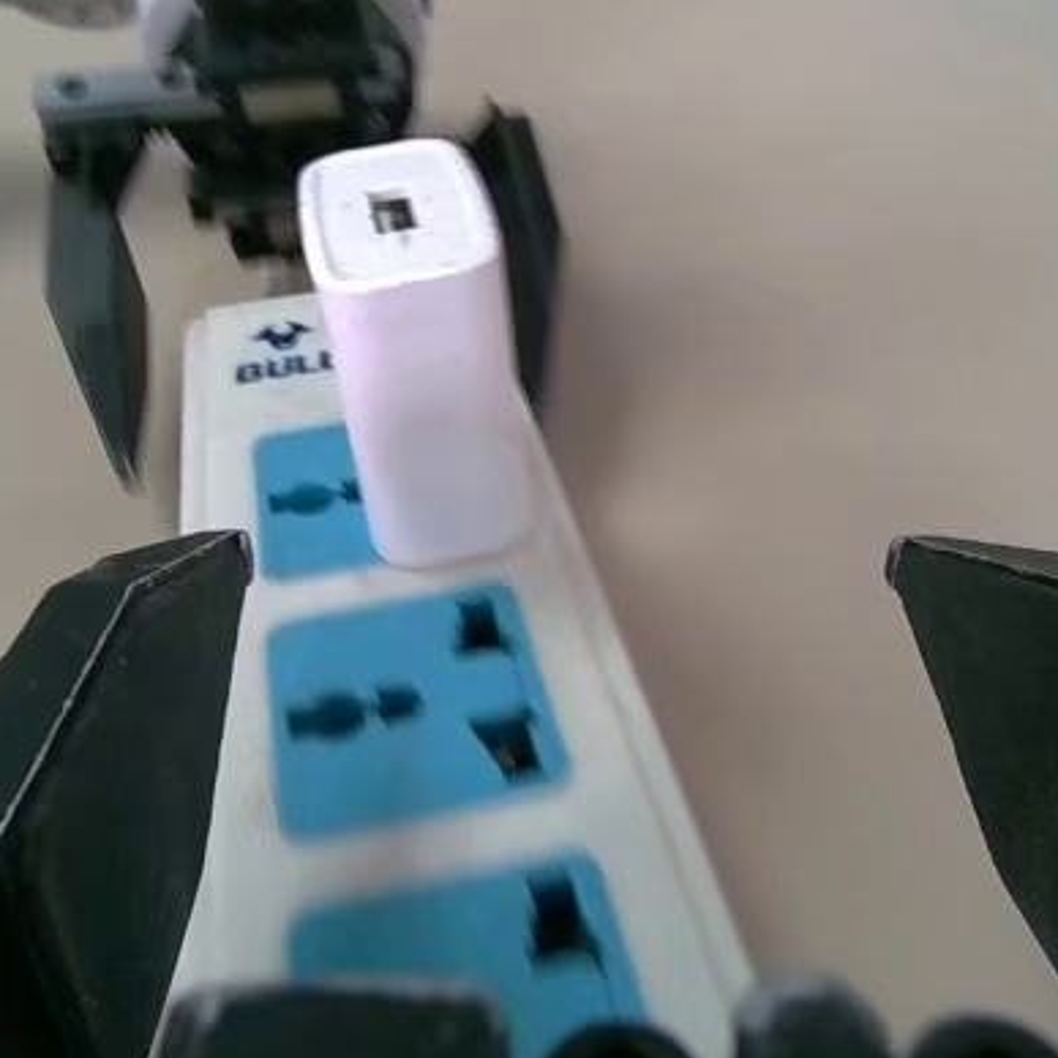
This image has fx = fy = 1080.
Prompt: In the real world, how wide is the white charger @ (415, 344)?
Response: From the image, the width of the white charger @ (415, 344) is estimated at 2.5 cm.

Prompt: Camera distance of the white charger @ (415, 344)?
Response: The picture puts the white charger @ (415, 344) at a depth of 14.1 cm.

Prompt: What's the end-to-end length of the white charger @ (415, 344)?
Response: Measured along its longest side, the white charger @ (415, 344) is about 6.2 cm.

